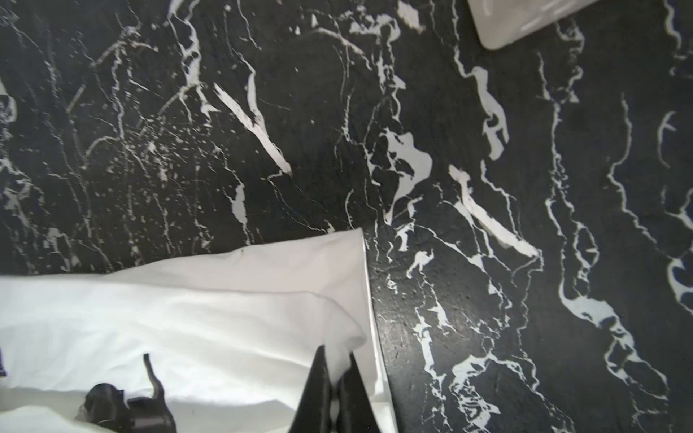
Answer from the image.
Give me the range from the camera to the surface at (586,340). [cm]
About 15.2 centimetres.
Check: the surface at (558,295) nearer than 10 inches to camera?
Yes.
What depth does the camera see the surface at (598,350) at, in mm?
About 151 millimetres.
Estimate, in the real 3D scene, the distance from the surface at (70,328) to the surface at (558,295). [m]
About 0.391 metres.
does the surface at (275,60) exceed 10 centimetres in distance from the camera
Yes.
